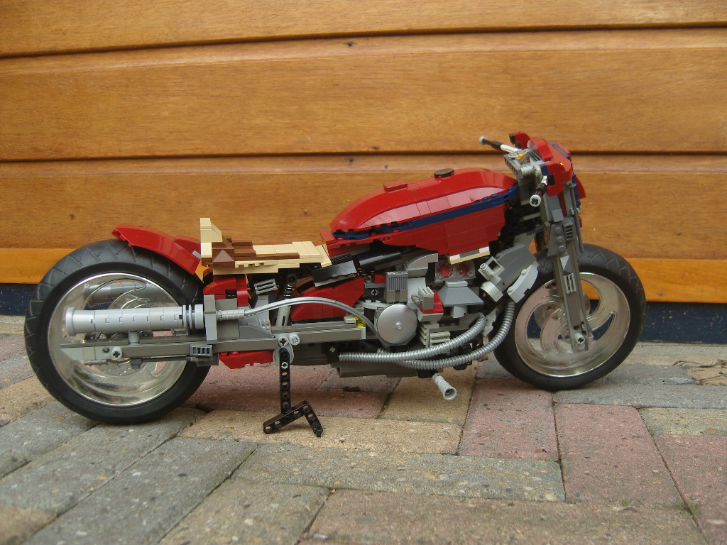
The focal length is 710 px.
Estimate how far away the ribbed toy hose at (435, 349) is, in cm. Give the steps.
Endpoints: (339, 361), (515, 306)
True size ~ 14.8 cm
Apparent size = sqrt((515 - 339)**2 + (361 - 306)**2) = 184 px
Distance = focal length * true size / apparent size = 710 * 14.8 / 184 = 57.1 cm
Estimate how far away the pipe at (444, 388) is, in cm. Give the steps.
Endpoints: (431, 377), (455, 398)
True size ~ 2.5 cm
Apparent size = sqrt((455 - 431)**2 + (398 - 377)**2) = 32 px
Distance = focal length * true size / apparent size = 710 * 2.5 / 32 = 55.5 cm
